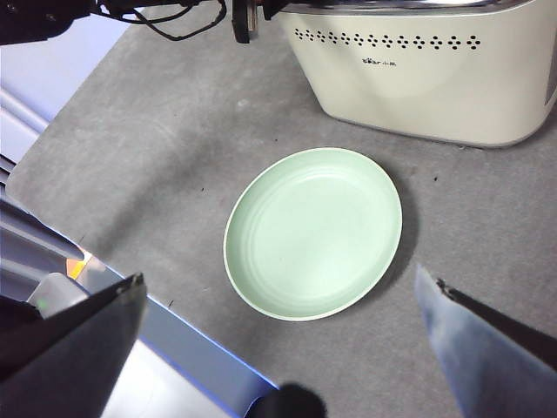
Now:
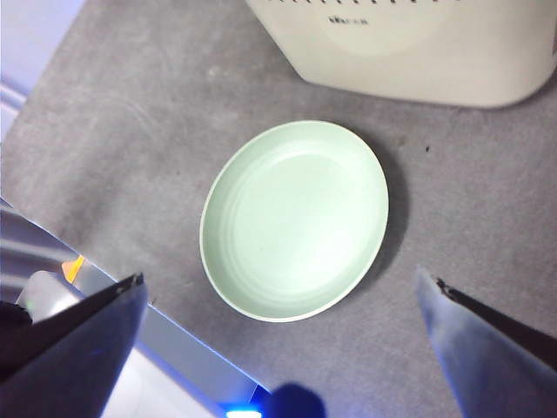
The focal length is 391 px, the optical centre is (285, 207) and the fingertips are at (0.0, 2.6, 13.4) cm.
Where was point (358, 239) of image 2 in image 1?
[372, 253]
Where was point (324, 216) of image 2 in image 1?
[341, 231]
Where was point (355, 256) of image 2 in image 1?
[369, 266]
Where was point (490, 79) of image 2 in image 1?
[493, 121]
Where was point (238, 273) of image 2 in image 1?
[259, 279]
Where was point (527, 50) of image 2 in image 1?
[525, 98]
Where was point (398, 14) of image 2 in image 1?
[422, 58]
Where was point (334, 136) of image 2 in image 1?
[354, 162]
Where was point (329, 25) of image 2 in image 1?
[361, 65]
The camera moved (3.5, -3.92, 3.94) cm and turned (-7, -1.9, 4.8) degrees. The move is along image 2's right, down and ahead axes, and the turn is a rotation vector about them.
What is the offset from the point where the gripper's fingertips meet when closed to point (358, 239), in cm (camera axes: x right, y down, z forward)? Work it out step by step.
Same point in image 1: (372, 253)
Lens distortion: small
Corrected for the turn = (372, 253) rotated by (7, 1.9, -4.8) degrees = (387, 197)
Disparity in y = 197 - 239 = -42 px
Pixels from centre = 197 - 207 = -10 px
Depth = (focal length * move down - pixels from centre * move ahead) / disparity = (391 * (-3.92) - (-10) * 3.94) / (-42) = (-1532.72 - (-39.4)) / (-42) = -1493.32 / (-42) = 35.6 cm
Right of the camera = (x - centre x) * depth / focal length = (358 - 285) * 35.6 / 391 = 6.6 cm
Down from the camera = (y - centre y) * depth / focal length = (239 - 207) * 35.6 / 391 = 2.9 cm
From the fingertips = (right, down, depth) - fingertips = (6.6, 2.9, 35.6) - (0.0, 2.6, 13.4) = (6.6, 0.3, 22.2) cm
Between the fingers? no
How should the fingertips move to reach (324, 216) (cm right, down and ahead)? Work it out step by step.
Same point in image 1: (341, 231)
Lens distortion: small
Corrected for the turn = (341, 231) rotated by (7, 1.9, -4.8) degrees = (354, 178)
Disparity in y = 178 - 216 = -38 px
Pixels from centre = 178 - 207 = -29 px
Depth = (focal length * move down - pixels from centre * move ahead) / disparity = (391 * (-3.92) - (-29) * 3.94) / (-38) = (-1532.72 - (-114.26)) / (-38) = -1418.46 / (-38) = 37.3 cm
Right of the camera = (x - centre x) * depth / focal length = (324 - 285) * 37.3 / 391 = 3.7 cm
Down from the camera = (y - centre y) * depth / focal length = (216 - 207) * 37.3 / 391 = 0.9 cm
From the fingertips = (right, down, depth) - fingertips = (3.7, 0.9, 37.3) - (0.0, 2.6, 13.4) = (3.7, -1.7, 23.9) cm
Between the fingers? no
